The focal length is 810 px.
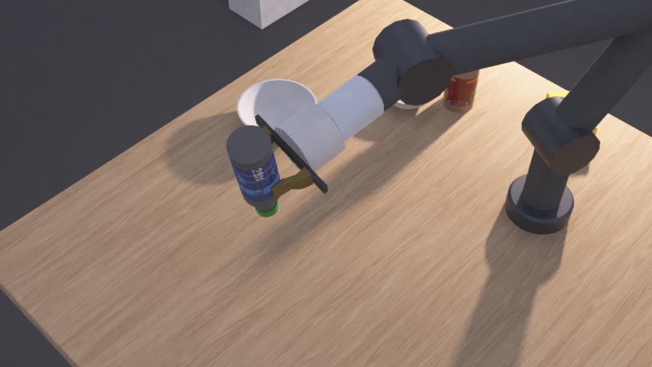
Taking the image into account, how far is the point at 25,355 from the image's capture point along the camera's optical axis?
2.129 m

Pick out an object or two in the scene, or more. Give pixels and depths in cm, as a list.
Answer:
- bowl [273,101]: 138.8 cm
- bottle [255,167]: 89.4 cm

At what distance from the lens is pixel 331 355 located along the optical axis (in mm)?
1078

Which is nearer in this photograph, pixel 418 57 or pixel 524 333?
pixel 418 57

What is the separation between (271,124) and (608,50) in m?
0.557

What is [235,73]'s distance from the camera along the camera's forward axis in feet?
9.395

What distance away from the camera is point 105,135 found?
2660 mm

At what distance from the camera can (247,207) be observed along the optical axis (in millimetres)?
1245

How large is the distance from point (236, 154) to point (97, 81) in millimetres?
2090

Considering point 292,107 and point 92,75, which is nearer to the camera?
point 292,107

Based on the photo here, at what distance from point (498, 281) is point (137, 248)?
0.523 metres

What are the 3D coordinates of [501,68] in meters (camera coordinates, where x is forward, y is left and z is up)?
(1.459, -0.314, 0.207)

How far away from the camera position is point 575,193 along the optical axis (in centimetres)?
126.5

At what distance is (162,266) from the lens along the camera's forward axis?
1173mm

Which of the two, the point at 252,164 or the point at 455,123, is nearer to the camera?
the point at 252,164

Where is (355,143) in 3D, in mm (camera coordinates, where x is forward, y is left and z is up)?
(1335, -48, 66)

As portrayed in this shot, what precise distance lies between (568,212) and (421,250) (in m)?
0.224

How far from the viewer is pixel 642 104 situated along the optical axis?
9.058ft
